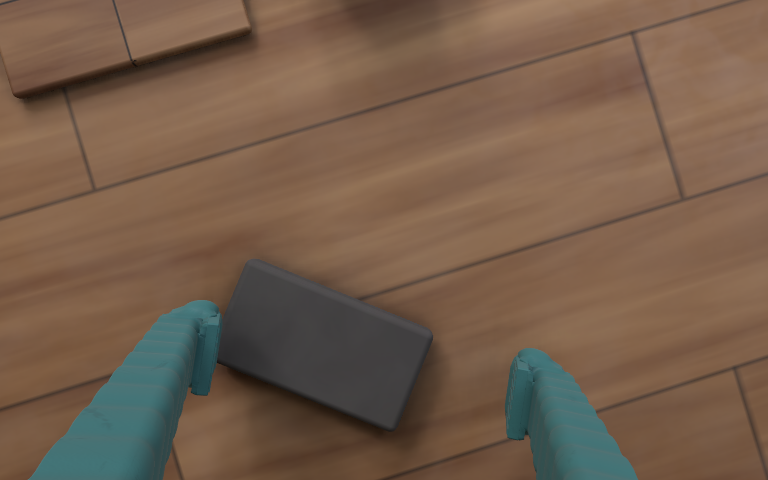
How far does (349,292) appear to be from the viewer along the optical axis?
32.6cm

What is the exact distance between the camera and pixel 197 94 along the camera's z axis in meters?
0.325

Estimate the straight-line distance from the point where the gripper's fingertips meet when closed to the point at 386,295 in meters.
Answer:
0.052

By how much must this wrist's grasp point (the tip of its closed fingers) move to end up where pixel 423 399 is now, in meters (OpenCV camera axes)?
(0.038, 0.032, 0.034)

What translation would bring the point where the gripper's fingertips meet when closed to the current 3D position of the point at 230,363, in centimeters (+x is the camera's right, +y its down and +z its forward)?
(-8.5, 0.3, 1.2)

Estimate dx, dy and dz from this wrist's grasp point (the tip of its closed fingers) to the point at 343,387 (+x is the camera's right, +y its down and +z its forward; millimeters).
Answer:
(-14, 18, 14)

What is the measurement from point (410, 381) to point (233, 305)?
0.122 meters

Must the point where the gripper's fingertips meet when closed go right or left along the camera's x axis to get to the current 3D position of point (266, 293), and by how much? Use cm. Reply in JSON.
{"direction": "left", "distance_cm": 6.2}

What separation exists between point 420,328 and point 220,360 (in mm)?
128

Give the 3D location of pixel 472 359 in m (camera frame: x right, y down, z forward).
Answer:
(0.060, 0.081, 0.328)

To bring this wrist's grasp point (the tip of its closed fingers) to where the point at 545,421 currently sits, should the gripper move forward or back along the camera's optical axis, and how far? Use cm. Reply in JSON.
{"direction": "back", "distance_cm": 10.0}

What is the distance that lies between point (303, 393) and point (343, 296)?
0.216 ft

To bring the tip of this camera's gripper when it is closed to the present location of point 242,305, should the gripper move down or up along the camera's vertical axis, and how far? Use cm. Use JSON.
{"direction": "up", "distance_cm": 3.3}

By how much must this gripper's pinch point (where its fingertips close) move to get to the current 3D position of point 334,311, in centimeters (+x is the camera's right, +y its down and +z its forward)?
(-2.0, -2.9, 1.5)

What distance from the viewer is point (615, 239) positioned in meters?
0.332

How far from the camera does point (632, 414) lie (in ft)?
1.086

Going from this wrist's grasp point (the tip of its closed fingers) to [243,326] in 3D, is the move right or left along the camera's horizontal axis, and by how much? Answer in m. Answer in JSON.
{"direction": "left", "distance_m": 0.077}

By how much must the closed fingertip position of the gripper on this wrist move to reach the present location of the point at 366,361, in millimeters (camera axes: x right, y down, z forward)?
(0, 2, 15)

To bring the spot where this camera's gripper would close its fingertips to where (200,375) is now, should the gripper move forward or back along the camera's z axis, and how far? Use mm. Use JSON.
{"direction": "back", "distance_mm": 43}

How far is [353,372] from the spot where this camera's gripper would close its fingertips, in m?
0.019
